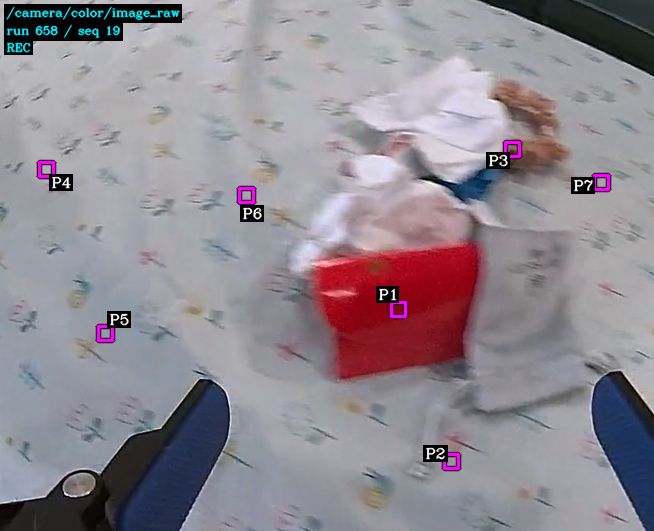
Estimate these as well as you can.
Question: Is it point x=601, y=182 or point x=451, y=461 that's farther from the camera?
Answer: point x=601, y=182

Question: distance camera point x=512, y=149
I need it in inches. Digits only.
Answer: 11.6

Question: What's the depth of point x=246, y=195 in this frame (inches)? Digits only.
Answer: 11.7

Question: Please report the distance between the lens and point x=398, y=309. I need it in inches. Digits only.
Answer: 8.9

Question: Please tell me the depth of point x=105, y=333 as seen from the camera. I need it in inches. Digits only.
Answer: 10.0

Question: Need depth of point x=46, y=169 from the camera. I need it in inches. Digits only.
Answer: 12.0

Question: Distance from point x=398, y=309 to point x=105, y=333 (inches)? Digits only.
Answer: 6.3

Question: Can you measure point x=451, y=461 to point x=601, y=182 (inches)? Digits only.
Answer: 8.7

